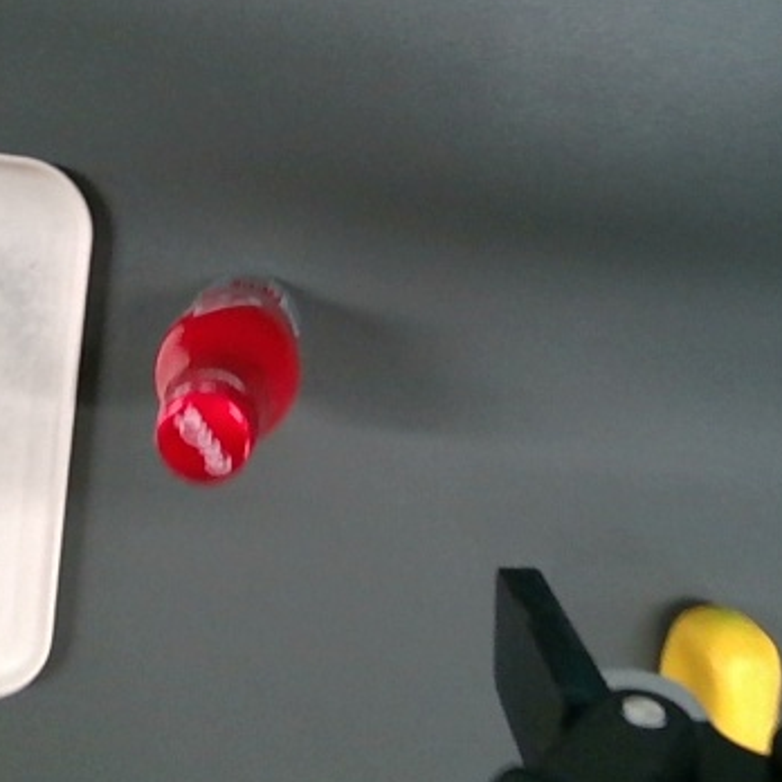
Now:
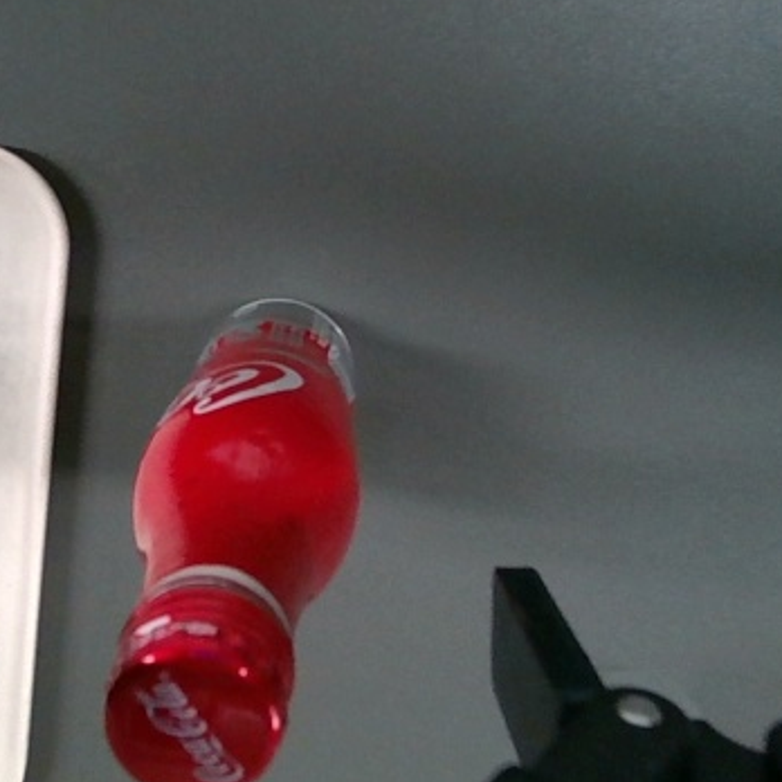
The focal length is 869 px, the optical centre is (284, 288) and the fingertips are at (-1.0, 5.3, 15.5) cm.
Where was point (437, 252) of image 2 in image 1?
[359, 237]
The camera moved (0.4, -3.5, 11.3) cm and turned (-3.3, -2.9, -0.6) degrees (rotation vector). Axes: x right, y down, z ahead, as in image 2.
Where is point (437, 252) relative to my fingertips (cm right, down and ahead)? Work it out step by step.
Same point in image 1: (359, 237)
Lens distortion: small
Corrected for the turn = (359, 237) rotated by (3.3, 2.9, 0.6) degrees = (405, 187)
Disparity in y = 187 − 252 = -65 px
Pixels from centre = 187 − 288 = -101 px
Depth = (focal length × move down − pixels from centre × move ahead) / disparity = (869 × (-3.5) − (-101) × 11.3) / (-65) = (-3041.5 − (-1141.3)) / (-65) = -1900.2 / (-65) = 29.2 cm
Right of the camera = (x − centre x) × depth / focal length = (437 − 284) × 29.2 / 869 = 5.1 cm
Down from the camera = (y − centre y) × depth / focal length = (252 − 288) × 29.2 / 869 = -1.2 cm
Offset = (right, down, depth) − fingertips = (5.1, -1.2, 29.2) − (-1.0, 5.3, 15.5) = (6.1, -6.5, 13.7) cm
Between the fingers? no
